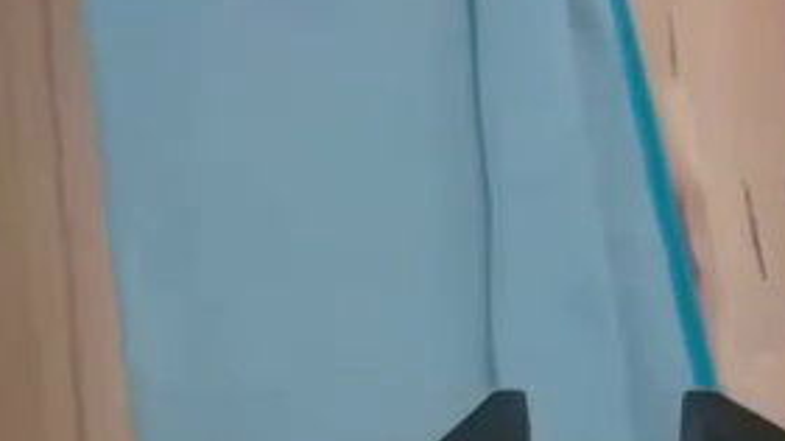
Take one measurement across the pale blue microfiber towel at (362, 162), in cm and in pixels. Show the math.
Physical span: about 16.1 cm
Endpoints: (108, 199), (653, 120)
Span in the image = sqrt((653 - 108)^2 + (199 - 120)^2) = 551 px
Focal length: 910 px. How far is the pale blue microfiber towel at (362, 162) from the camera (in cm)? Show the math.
Depth = focal length * physical span / span in the image = 910 * 16.1 / 551 = 26.6 cm
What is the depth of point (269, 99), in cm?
26.6
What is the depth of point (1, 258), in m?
0.255
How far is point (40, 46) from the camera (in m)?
0.265
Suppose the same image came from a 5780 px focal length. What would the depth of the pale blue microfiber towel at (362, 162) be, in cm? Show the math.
Depth = focal length * physical span / span in the image = 5780 * 16.1 / 551 = 168.9 cm
